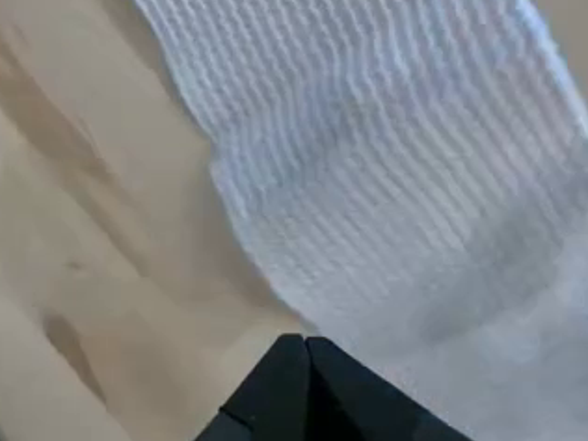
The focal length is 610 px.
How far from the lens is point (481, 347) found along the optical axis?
0.458ft

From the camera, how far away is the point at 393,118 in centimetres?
13.2

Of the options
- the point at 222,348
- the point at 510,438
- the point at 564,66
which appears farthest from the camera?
the point at 222,348

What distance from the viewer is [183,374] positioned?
0.555 feet

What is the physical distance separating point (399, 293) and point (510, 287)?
2.4 centimetres

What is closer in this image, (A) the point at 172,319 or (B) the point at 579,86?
(B) the point at 579,86

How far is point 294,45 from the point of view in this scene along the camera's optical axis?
0.450 feet

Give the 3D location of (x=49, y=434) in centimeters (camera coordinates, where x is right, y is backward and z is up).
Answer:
(-8.3, -19.3, -7.2)

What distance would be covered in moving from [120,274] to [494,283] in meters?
0.099

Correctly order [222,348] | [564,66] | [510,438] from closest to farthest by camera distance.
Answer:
[564,66] < [510,438] < [222,348]

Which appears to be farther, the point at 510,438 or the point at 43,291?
the point at 43,291

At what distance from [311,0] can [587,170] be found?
0.066m

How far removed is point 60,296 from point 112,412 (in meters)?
0.040

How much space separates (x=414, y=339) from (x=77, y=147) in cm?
10.2

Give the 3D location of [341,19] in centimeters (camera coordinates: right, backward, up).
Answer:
(1.0, -13.3, 4.3)

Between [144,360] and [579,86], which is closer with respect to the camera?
[579,86]

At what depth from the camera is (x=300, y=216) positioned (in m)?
0.145

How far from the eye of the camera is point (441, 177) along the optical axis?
132 millimetres

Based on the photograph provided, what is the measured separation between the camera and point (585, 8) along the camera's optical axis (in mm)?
120

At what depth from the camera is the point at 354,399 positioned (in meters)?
0.079

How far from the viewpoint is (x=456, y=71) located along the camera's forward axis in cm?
12.7

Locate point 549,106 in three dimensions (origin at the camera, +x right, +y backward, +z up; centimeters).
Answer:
(5.0, -12.4, 2.2)

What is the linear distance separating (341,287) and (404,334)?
0.019 meters
